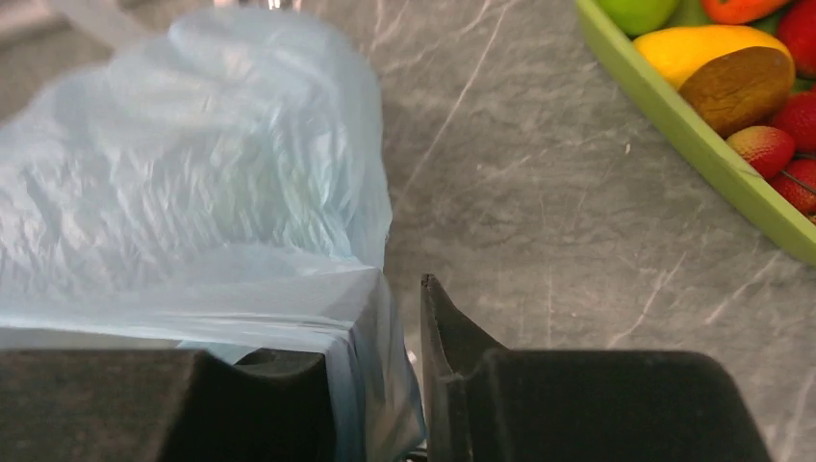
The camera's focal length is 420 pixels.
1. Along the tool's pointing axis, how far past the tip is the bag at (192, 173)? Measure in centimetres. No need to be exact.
Around 6 cm to go.
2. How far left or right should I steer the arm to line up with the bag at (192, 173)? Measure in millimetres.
Something like 99 mm left.
